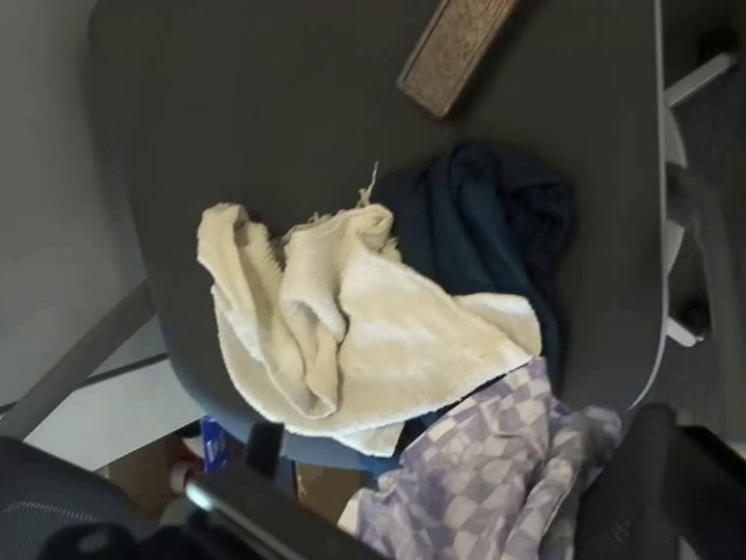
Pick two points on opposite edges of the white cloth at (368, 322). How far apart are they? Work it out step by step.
Actual span ≈ 19.9 cm
Edges: (368, 453), (369, 204)
Apparent span = sqrt((369 - 368)^2 + (453 - 204)^2) = 249 px
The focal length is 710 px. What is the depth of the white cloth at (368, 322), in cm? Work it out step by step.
Distance from the camera = focal length * actual span / apparent span = 710 * 19.9 / 249 = 56.7 cm
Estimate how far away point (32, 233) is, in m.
0.714
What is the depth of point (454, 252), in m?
0.521
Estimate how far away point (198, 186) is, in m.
0.649
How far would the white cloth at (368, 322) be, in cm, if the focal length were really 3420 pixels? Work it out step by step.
Distance from the camera = focal length * actual span / apparent span = 3420 * 19.9 / 249 = 273.3 cm
